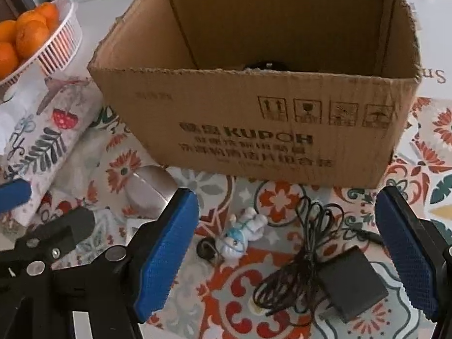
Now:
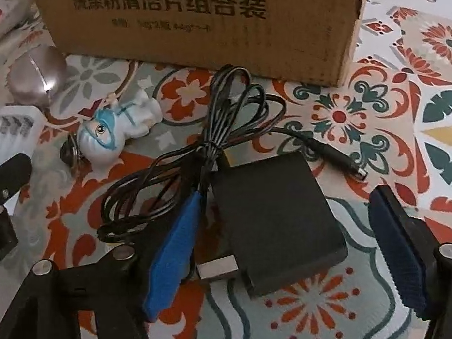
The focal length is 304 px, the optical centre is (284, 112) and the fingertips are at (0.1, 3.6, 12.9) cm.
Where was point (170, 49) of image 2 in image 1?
[261, 173]
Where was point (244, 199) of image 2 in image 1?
[334, 276]
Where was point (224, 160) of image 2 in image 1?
[316, 256]
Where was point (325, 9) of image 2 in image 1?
[370, 163]
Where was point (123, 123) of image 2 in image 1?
[246, 234]
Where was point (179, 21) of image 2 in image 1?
[271, 165]
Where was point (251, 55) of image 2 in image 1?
[321, 178]
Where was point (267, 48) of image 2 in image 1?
[332, 176]
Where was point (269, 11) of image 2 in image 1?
[335, 164]
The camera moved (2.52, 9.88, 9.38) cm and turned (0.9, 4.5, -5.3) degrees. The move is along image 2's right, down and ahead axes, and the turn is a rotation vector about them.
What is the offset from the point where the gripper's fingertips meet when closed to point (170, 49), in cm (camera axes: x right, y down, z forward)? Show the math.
Same point in image 1: (261, 173)
Lens distortion: small
Corrected for the turn = (261, 173) rotated by (-0.9, -4.5, 5.3) degrees = (231, 175)
Disparity in y = 175 − 49 = 126 px
Pixels from centre = 175 − 112 = 63 px
Depth = (focal length × move down − pixels from centre × move ahead) / disparity = (304 × 9.88 − 63 × 9.38) / 126 = (3003.52 − 590.94) / 126 = 2412.58 / 126 = 19.1 cm
Right of the camera ≈ -7.7 cm
Down from the camera ≈ -4.2 cm
From the fingertips = (right, down, depth) − fingertips = (-7.7, -4.2, 19.1) − (0.1, 3.6, 12.9) = (-7.8, -7.8, 6.2) cm
Is that point where the fingertips would close? no
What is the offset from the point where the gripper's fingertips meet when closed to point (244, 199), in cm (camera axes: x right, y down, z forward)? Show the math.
Same point in image 1: (334, 276)
Lens distortion: too large to triangulate
Depth ≈ 11.2 cm
Right of the camera ≈ -1.6 cm
Down from the camera ≈ 3.3 cm
From the fingertips = (right, down, depth) − fingertips = (-1.6, 3.3, 11.2) − (0.1, 3.6, 12.9) = (-1.7, -0.3, -1.7) cm
Is that point where the fingertips would close? yes
